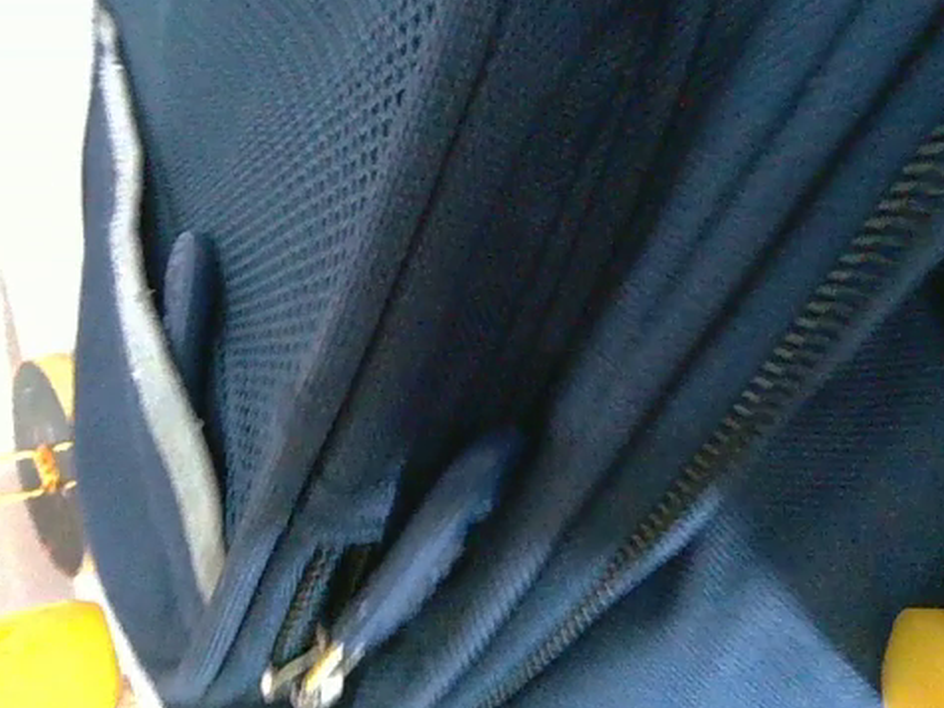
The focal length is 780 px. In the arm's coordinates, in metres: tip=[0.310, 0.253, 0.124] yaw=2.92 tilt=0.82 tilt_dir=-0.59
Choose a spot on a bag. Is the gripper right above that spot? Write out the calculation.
Bag: pixel (798, 381)
Where the gripper would land: (523, 636)
Gap right in the picture ≈ 0.029 m
Gap up in the picture ≈ 0.035 m
Picture right, in the arm's axes = (cos(yaw), sin(yaw)) = (cos(2.92), sin(2.92)) = (-0.976, 0.220)
Picture up, in the arm's axes = (-sin(yaw), cos(yaw)) = (-0.220, -0.976)
Move = gap right × picture right + gap up × picture up = 0.029 × (-0.976, 0.220) + 0.035 × (-0.220, -0.976) = (-0.036, -0.028) m
Goal = tip + move = (0.310, 0.253) + (-0.036, -0.028) = (0.274, 0.225) m
Length of the move = √((-0.036)² + (-0.028)²) = 0.046 m
Lined up (within 0.02 m)? 0.046 ≥ 0.02, so no
